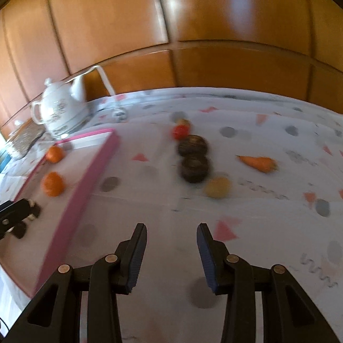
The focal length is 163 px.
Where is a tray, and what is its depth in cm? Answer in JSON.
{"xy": [87, 173], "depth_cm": 20.5}
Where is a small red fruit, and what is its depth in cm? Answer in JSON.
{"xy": [180, 131], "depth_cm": 25.3}
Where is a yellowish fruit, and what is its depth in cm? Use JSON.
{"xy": [217, 186], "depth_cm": 17.6}
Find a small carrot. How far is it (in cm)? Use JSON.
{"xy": [258, 163], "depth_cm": 19.8}
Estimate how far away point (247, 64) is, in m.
0.293
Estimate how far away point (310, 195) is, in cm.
16.0
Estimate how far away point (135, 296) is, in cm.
12.2
